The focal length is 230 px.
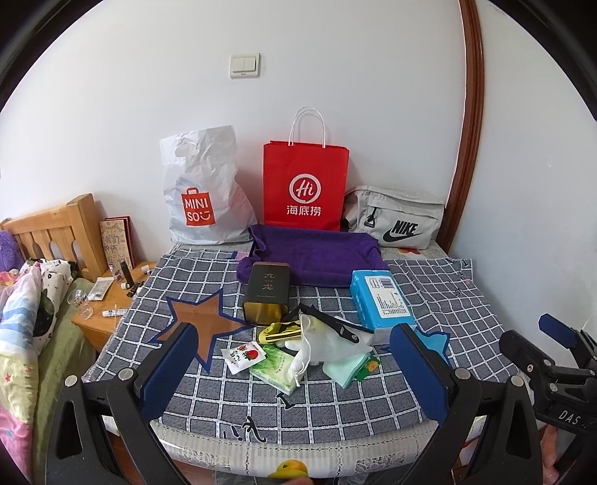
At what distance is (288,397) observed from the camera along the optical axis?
0.974ft

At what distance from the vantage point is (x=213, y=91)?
524mm

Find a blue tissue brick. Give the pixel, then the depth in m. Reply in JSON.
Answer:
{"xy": [381, 299], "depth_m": 0.406}

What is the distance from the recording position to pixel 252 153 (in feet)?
2.126

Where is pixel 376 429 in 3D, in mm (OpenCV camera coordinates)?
(117, 245, 247)

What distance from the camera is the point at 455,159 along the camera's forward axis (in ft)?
2.177

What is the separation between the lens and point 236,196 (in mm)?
561

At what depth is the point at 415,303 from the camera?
0.474 meters

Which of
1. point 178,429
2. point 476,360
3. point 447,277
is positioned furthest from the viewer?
point 447,277

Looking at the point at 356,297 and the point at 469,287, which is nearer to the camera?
the point at 356,297

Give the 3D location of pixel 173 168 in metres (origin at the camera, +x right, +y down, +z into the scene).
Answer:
(-0.298, -0.223, 0.477)

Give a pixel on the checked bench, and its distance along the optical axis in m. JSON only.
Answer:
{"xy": [448, 299], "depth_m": 0.486}

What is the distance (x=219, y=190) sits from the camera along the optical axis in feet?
1.673

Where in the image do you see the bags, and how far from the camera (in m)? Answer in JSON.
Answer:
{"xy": [304, 187], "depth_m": 0.599}

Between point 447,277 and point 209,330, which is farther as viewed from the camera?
point 447,277

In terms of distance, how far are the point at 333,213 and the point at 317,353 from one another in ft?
1.444

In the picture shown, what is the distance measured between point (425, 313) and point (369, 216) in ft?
1.101

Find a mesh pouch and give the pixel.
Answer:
(321,341)

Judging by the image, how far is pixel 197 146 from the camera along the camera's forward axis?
437 mm

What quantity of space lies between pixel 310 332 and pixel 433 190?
0.756m

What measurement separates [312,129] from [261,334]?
1.935 feet

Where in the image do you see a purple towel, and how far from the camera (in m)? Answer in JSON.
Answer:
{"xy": [317, 257], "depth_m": 0.602}
